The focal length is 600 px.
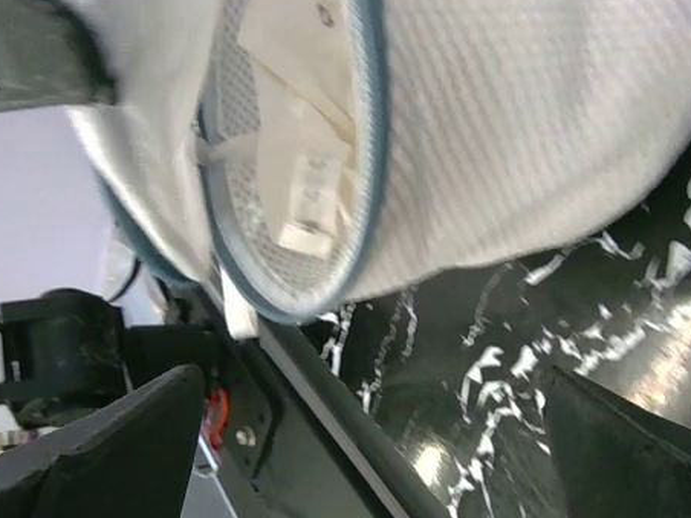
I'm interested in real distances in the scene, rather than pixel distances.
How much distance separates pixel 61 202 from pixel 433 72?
62.2 centimetres

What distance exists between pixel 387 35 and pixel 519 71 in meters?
0.038

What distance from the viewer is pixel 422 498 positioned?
0.956 ft

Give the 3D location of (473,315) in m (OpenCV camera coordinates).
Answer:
(0.059, 0.026, 0.271)

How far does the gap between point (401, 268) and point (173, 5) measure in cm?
8.8

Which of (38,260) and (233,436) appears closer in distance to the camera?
(233,436)

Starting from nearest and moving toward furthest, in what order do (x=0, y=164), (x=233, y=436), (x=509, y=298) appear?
(x=509, y=298) → (x=233, y=436) → (x=0, y=164)

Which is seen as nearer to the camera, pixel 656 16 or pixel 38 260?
pixel 656 16

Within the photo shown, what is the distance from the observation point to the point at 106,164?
0.386 feet

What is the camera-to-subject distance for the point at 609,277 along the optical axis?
219 mm

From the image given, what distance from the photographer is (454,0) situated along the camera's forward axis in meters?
0.137

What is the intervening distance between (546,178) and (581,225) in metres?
0.037

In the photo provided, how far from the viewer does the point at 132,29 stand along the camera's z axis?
10.4 cm

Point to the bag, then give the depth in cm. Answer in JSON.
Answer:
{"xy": [523, 69], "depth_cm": 14.9}

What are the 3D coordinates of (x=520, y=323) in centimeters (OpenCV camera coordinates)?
(7.5, 2.7, 25.0)

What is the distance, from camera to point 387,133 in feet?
0.442

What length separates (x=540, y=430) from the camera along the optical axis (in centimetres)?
23.9

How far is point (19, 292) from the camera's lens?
696 mm
